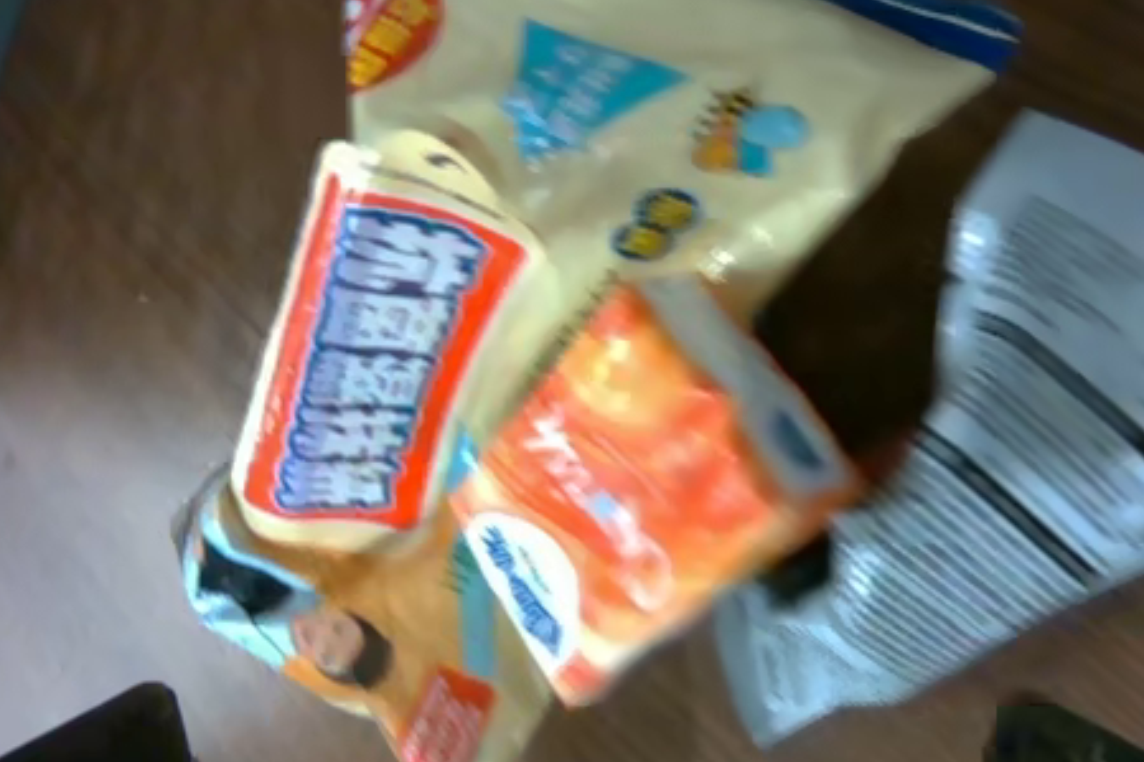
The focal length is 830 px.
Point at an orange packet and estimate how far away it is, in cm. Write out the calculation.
Location: (659, 478)
Edge pixels: (551, 374), (718, 596)
Size in the image = sqrt((718 - 551)^2 + (596 - 374)^2) = 278 px
True size ≈ 4.9 cm
Distance = focal length * true size / size in the image = 830 * 4.9 / 278 = 14.6 cm
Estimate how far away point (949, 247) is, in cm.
17.0
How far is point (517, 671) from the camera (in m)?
0.191
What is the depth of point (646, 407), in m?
0.140
